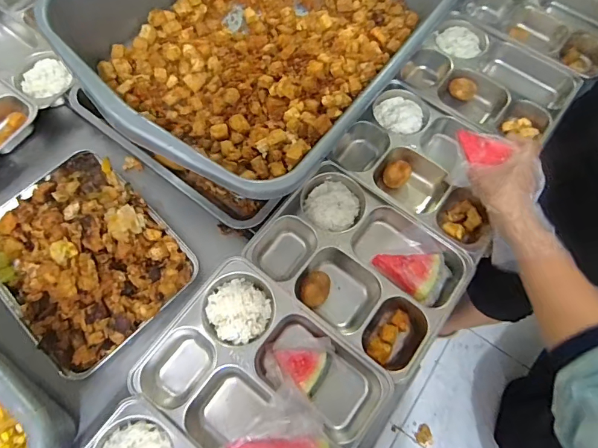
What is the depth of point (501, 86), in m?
0.742
